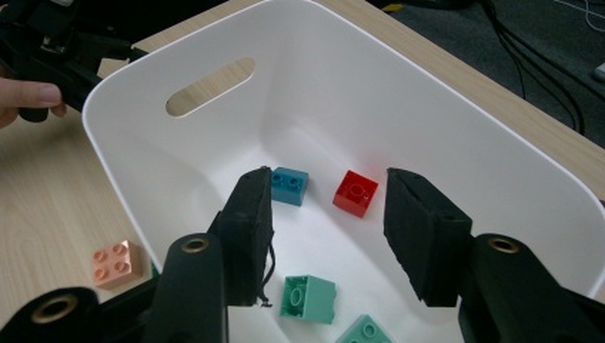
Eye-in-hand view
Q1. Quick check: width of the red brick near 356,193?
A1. 0.033 meters.

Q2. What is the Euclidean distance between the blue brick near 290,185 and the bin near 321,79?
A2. 0.099 meters.

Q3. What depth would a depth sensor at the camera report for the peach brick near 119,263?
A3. 0.262 meters.

